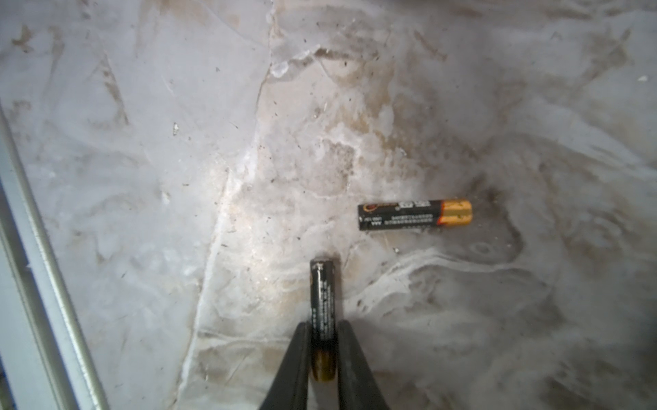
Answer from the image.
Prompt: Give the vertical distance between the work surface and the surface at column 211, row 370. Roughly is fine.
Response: 0 mm.

